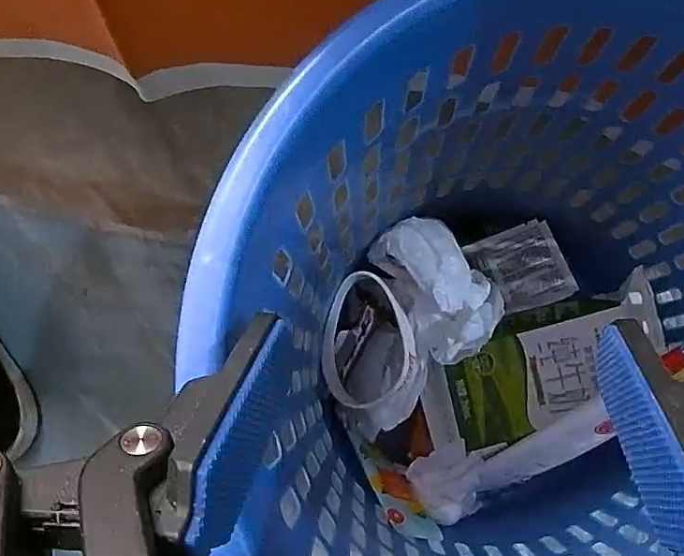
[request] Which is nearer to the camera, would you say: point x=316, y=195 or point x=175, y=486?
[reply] point x=175, y=486
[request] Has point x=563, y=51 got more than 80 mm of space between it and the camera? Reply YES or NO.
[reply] YES
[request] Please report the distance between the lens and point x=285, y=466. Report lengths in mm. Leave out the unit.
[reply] 173
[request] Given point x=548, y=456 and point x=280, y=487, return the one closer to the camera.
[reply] point x=280, y=487
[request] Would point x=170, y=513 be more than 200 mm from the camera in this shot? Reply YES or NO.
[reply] NO
